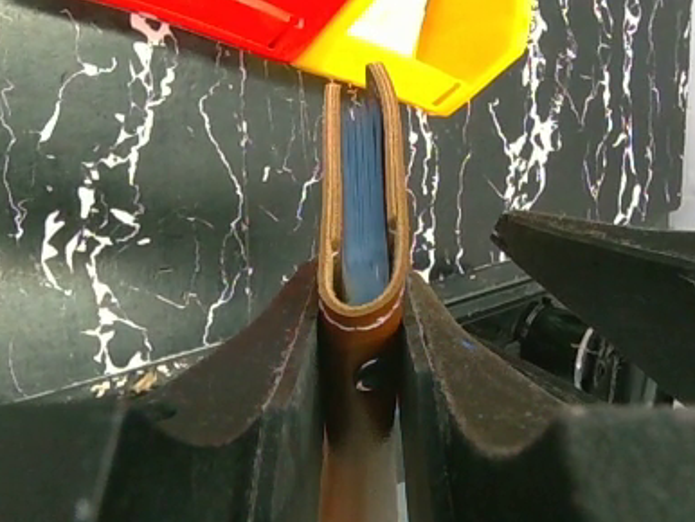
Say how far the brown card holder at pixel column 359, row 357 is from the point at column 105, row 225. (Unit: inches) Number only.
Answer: 10.2
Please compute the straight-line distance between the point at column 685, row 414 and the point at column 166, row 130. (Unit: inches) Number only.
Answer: 13.4
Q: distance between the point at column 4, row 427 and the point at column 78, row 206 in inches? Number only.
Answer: 12.5
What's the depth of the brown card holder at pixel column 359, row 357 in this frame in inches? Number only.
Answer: 4.4
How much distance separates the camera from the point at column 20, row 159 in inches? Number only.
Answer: 12.2
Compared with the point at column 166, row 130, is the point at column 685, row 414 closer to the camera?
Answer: Yes.
